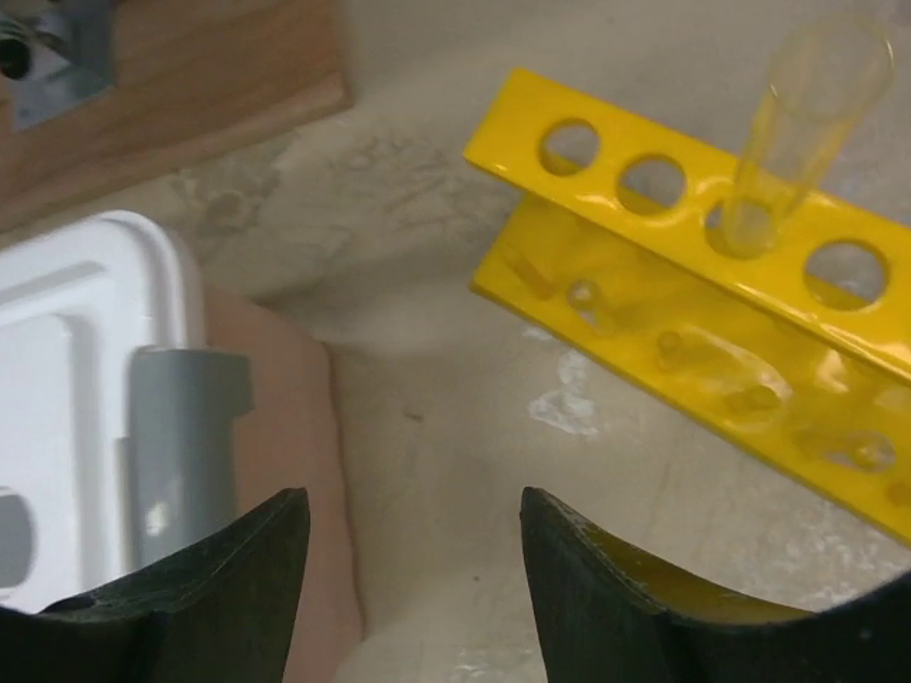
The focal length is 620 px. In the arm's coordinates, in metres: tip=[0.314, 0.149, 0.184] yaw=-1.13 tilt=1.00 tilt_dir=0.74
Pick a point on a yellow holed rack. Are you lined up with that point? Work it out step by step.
Yellow holed rack: pixel (804, 369)
Going straight down, the gripper lands at: (554, 487)
Gap right in the picture ≈ 0.106 m
Gap up in the picture ≈ 0.047 m
Picture right, in the arm's axes = (cos(yaw), sin(yaw)) = (cos(-1.13), sin(-1.13)) = (0.427, -0.904)
Picture up, in the arm's axes = (-sin(yaw), cos(yaw)) = (0.904, 0.427)
Move = gap right × picture right + gap up × picture up = 0.106 × (0.427, -0.904) + 0.047 × (0.904, 0.427) = (0.088, -0.076) m
Target = tip + move = (0.314, 0.149) + (0.088, -0.076) = (0.402, 0.073) m
Length of the move = √(0.088² + (-0.076)²) = 0.116 m
Lined up (within 0.02 m)? 0.116 ≥ 0.02, so no
